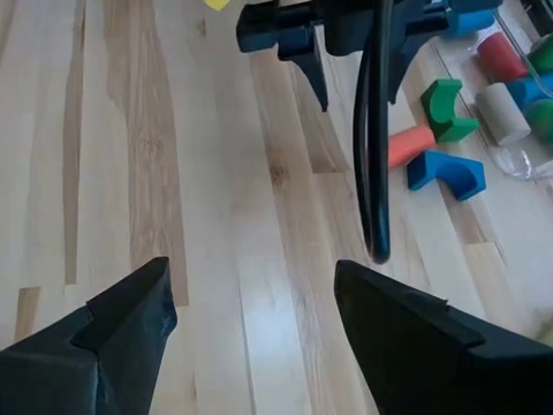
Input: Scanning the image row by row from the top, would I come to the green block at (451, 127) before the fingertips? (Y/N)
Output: Y
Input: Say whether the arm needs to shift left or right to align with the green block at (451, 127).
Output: right
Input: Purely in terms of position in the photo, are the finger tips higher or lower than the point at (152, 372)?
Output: higher
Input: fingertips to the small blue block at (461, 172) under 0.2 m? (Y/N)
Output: N
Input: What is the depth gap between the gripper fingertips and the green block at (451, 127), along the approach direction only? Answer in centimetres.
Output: 29 cm
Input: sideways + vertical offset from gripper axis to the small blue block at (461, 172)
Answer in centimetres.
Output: right by 22 cm; down by 4 cm
